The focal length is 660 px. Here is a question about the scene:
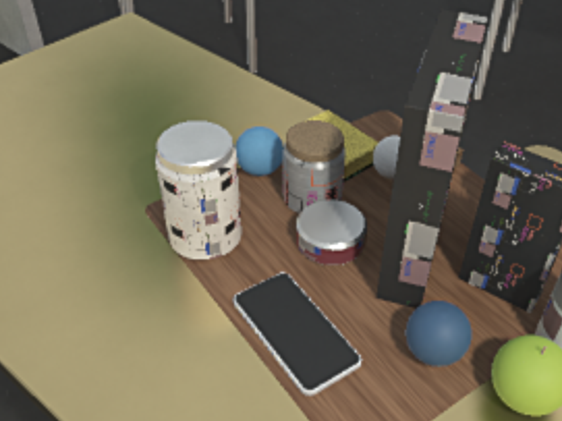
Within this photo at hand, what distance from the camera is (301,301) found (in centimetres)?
72.8

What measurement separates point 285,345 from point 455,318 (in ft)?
0.580

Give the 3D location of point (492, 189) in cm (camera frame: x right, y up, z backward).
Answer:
(21.6, 2.1, -66.0)

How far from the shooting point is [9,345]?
27.61 inches

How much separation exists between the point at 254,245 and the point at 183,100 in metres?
0.334

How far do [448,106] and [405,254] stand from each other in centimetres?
17.8

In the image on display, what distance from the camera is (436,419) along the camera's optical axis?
0.629m

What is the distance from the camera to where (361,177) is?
0.899m

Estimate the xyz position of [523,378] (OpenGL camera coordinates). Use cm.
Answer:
(22.4, -15.5, -59.2)

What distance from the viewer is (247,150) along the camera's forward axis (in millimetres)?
858

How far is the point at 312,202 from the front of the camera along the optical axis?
2.684ft

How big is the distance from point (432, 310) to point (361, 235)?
0.498 feet

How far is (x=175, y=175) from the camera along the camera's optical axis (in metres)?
0.703

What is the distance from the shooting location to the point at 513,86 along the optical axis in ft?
7.542

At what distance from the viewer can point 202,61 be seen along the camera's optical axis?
112.2 centimetres

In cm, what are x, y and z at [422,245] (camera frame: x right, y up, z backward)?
(14.4, -3.6, -66.5)

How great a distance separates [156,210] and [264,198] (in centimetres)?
13.7
